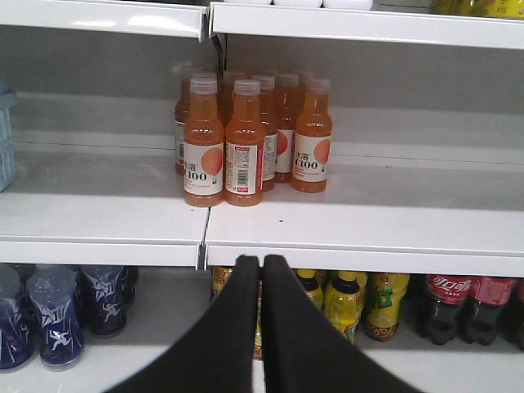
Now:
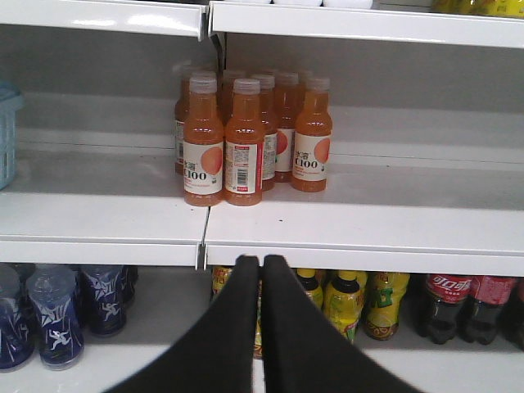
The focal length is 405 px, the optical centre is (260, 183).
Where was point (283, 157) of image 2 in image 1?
[283, 158]
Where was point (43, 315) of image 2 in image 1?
[44, 316]
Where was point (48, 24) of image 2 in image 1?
[49, 26]
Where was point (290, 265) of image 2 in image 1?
[290, 265]
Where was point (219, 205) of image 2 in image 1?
[220, 206]
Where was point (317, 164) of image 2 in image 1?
[317, 165]
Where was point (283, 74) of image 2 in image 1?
[284, 75]
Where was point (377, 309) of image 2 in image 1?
[377, 309]
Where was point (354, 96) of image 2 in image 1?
[354, 97]
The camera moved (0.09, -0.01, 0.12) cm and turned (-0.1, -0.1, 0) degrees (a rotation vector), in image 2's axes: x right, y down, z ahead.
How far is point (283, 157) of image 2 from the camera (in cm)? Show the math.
In image 1: (283, 158)
Lens distortion: small
With the camera's turn undone = (283, 158) rotated by (0.1, 0.1, 0) degrees = (284, 157)
Parallax in x = 284 - 283 = 1 px, too small to triangulate
Depth ≈ 73.6 cm
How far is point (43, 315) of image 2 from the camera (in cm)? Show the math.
In image 1: (44, 316)
Lens distortion: small
With the camera's turn undone = (44, 316) rotated by (0.1, 0.1, 0) degrees = (45, 315)
Parallax in x = 45 - 43 = 2 px, too small to triangulate
Depth ≈ 66.1 cm
